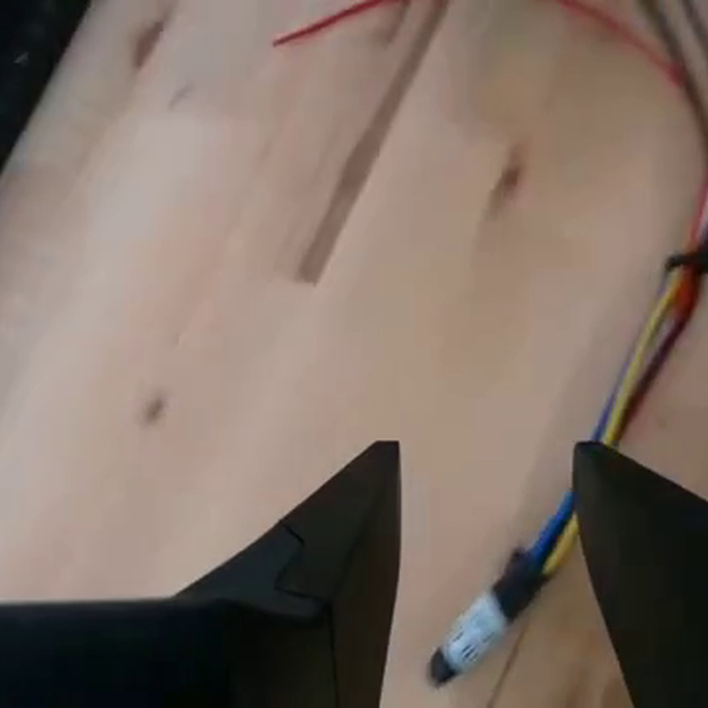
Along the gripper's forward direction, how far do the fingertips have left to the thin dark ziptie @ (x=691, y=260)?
About 8.7 cm.
